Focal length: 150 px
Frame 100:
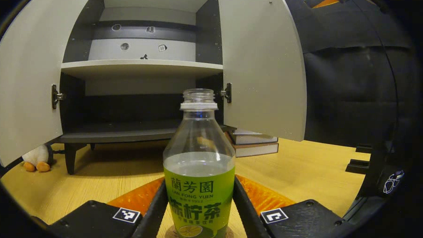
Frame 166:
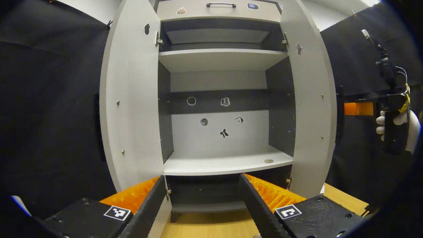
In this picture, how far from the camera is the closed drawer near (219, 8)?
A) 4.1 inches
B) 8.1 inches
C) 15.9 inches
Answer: C)
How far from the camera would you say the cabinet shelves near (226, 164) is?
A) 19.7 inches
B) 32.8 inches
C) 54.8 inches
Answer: A)
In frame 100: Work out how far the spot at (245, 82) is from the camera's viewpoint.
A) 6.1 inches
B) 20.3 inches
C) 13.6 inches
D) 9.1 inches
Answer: C)
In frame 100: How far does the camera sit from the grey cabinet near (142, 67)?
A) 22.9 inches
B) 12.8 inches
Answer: B)
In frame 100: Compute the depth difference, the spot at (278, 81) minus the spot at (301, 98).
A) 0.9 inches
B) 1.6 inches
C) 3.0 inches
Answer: B)
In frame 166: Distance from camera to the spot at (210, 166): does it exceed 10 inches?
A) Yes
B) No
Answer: A)
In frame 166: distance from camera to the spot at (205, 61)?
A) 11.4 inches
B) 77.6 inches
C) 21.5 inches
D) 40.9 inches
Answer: C)
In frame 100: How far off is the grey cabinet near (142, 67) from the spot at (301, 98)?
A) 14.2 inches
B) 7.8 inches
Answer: A)
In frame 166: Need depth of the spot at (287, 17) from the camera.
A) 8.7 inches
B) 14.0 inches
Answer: B)
